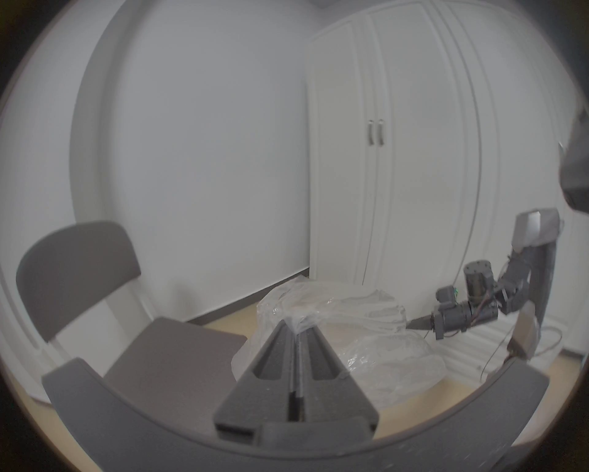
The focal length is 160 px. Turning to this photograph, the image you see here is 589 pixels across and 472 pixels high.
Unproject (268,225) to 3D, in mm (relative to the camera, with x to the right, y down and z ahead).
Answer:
(-171, -75, 1027)

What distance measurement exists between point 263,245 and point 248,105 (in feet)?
2.85

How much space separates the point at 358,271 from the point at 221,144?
974 mm

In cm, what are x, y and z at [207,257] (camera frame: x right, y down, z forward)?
(-48.8, 11.9, 80.7)

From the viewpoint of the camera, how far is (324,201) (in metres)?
0.86

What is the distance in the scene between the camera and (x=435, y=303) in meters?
0.50

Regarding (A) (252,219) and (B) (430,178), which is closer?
(B) (430,178)

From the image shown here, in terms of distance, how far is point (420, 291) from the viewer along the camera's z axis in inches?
21.66

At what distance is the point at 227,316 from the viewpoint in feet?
3.17

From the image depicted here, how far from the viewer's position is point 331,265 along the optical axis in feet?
3.05

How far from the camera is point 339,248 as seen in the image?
855 mm

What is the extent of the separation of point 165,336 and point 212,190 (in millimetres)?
673

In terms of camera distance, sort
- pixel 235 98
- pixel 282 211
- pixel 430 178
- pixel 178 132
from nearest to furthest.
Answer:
pixel 430 178 < pixel 178 132 < pixel 235 98 < pixel 282 211

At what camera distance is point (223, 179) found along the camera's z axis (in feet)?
2.51

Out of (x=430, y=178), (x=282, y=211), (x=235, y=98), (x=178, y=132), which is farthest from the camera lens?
(x=282, y=211)

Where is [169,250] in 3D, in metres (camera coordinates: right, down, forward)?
(-0.626, 0.070, 0.661)

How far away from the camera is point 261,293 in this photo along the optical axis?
43.14 inches

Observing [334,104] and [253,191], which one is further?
[253,191]

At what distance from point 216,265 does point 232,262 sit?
9.6 centimetres

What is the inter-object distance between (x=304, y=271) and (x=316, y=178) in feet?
2.71

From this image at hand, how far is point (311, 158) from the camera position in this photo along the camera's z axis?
0.84 meters

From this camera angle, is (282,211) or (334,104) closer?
(334,104)

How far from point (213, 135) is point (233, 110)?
0.634 feet
